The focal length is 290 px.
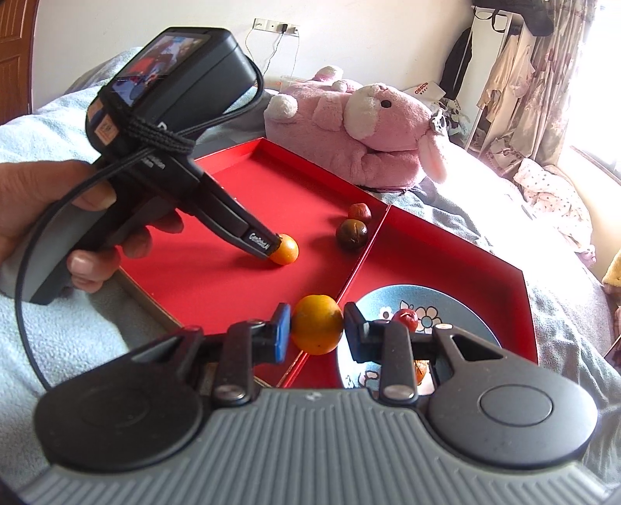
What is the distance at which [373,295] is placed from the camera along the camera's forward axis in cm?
29.7

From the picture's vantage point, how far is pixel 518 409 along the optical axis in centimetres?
4.3

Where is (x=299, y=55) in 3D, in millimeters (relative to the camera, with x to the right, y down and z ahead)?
(-118, -1331, 1768)

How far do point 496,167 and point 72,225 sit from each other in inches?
88.97

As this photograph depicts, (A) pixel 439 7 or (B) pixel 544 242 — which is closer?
(B) pixel 544 242

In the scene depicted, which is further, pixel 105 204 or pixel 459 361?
pixel 105 204

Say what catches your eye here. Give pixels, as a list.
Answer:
- window [597, 155]

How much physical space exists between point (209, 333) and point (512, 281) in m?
0.402

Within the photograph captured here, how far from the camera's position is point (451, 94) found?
2072 millimetres

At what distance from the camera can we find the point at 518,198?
1064 mm

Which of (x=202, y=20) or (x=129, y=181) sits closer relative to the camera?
(x=129, y=181)

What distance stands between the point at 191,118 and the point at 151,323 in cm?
17.0

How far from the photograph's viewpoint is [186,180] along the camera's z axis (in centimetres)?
12.5

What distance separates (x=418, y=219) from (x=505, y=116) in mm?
2132

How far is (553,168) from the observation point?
1501 millimetres

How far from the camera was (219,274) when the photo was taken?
267mm

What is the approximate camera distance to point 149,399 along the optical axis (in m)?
0.048

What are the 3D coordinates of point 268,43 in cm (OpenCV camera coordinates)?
(-33.3, -138.4, 166.5)
